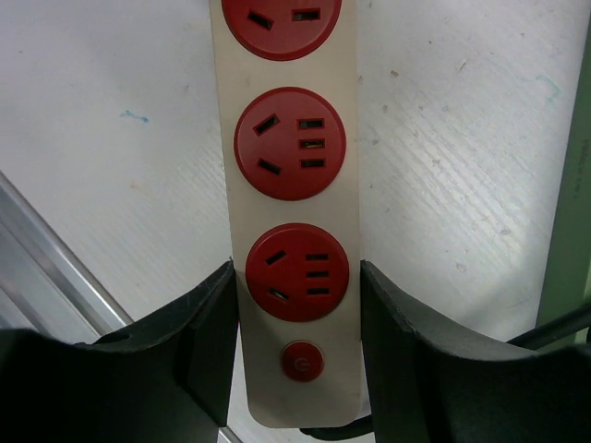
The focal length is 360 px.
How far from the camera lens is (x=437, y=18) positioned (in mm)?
159

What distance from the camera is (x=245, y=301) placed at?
0.129 metres

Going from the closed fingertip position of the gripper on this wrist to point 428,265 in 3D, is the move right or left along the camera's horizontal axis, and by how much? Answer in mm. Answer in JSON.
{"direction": "right", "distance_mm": 60}

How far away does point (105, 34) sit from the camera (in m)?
0.186

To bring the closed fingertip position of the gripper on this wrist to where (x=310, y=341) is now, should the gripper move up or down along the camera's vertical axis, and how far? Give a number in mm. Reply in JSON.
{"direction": "down", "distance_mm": 24}

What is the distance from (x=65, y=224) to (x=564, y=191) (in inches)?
9.82

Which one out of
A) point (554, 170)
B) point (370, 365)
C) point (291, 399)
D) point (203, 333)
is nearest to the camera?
point (203, 333)

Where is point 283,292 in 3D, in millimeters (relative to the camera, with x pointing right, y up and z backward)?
(-7, -23, -127)

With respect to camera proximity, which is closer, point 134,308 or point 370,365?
point 370,365

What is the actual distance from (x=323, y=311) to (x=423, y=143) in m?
0.091

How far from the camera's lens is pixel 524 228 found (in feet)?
0.530

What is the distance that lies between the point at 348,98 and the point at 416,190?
0.068 metres

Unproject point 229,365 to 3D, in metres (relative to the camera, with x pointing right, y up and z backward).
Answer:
(-0.023, -0.043, -0.114)

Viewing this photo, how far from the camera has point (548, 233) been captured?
0.525 ft

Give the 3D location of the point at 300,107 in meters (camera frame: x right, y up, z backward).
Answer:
(-0.001, 0.038, -0.114)

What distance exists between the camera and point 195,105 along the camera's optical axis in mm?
181

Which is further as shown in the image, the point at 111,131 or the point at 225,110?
the point at 111,131

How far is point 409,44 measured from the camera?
0.162 metres

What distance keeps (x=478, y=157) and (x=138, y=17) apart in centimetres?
18.0

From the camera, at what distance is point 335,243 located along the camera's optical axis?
12.5cm

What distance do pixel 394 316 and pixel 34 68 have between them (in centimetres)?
22.6

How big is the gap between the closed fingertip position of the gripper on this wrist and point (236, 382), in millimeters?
84

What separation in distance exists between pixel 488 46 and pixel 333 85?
0.088 m

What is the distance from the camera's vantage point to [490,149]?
0.161m

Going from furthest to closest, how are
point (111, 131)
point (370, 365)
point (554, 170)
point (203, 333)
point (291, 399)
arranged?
point (111, 131) > point (554, 170) > point (291, 399) > point (370, 365) > point (203, 333)

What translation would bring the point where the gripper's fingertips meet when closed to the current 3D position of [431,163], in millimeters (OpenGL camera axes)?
(60, 47, -16)

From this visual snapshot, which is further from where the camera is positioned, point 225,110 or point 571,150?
point 571,150
